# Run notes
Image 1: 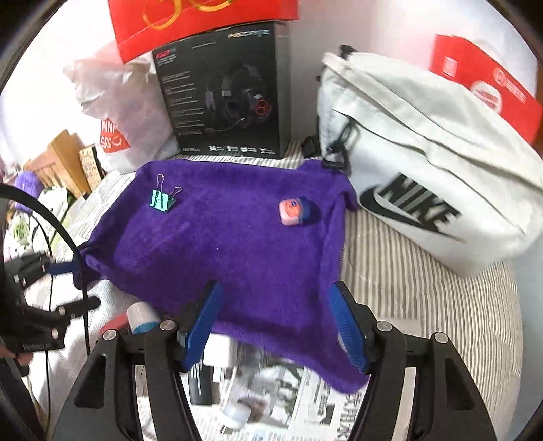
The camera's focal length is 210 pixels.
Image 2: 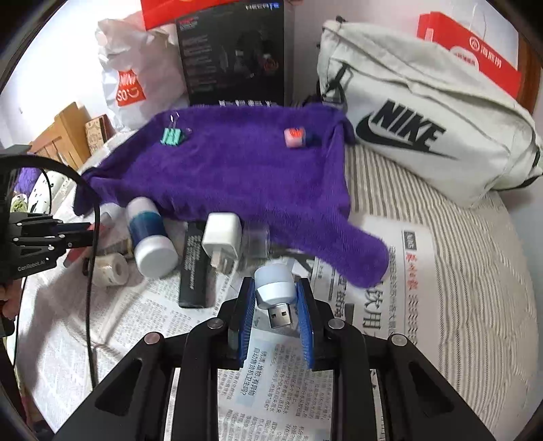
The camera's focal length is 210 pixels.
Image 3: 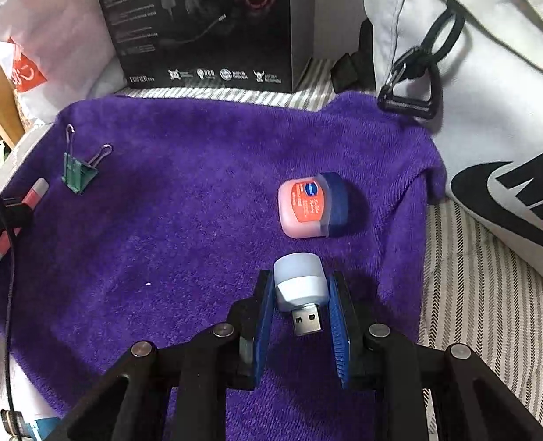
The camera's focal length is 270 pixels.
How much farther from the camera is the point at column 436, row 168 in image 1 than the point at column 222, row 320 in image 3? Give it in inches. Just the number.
1.2
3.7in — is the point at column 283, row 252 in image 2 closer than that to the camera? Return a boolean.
False
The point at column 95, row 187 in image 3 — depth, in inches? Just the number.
7.3
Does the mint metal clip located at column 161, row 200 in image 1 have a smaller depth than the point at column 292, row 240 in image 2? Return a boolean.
False
